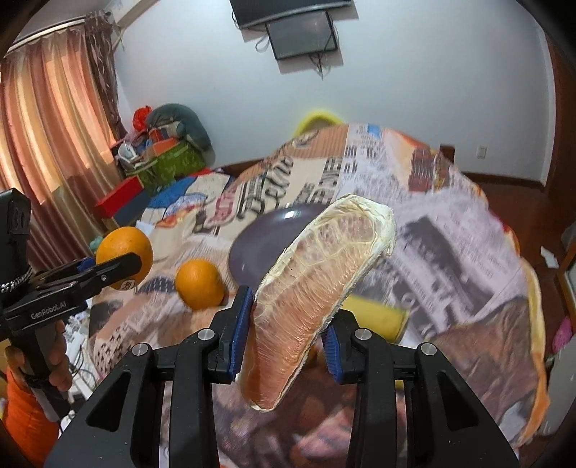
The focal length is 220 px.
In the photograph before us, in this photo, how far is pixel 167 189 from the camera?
1.024 meters

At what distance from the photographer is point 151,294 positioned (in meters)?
0.298

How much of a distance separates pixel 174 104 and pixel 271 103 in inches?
29.94

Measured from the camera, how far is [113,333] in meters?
0.253

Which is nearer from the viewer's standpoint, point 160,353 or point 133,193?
point 160,353

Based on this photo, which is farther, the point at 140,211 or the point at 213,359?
the point at 140,211

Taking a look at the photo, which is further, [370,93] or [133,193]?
[370,93]

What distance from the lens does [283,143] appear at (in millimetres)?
1522

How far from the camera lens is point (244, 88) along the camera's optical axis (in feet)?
4.215

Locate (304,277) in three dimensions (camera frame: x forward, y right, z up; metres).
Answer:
(0.092, 0.009, -0.016)

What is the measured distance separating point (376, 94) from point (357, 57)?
279 millimetres

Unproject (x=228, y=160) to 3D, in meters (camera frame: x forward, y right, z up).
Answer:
(1.727, -0.442, 0.644)

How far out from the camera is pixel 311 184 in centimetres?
47.9

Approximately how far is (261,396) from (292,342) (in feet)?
0.107

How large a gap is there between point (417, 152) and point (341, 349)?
60.4 cm

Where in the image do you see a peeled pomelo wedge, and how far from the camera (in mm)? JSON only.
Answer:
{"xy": [317, 284], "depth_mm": 87}

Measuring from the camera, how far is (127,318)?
27.4 cm

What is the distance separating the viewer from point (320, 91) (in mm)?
1196
